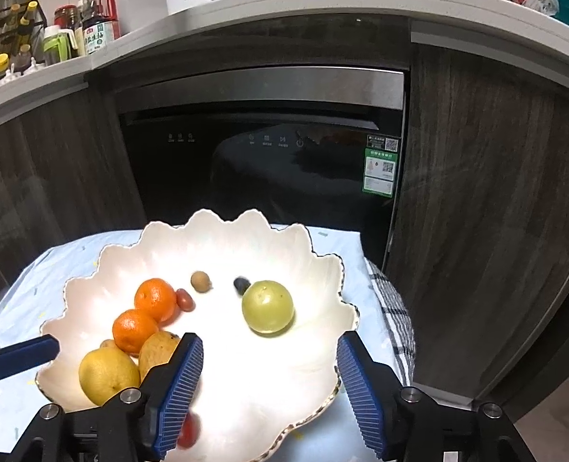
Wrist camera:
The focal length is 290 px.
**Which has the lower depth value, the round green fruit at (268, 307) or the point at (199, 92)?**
The round green fruit at (268, 307).

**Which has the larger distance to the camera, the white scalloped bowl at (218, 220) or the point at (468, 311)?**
The point at (468, 311).

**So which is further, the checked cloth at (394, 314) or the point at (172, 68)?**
The point at (172, 68).

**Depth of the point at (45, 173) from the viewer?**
46.6 cm.

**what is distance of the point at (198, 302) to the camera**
30.2 cm.

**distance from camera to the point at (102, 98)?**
54.6 cm.

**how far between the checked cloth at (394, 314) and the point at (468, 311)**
25.0 cm.

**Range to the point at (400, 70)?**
30.0 cm.

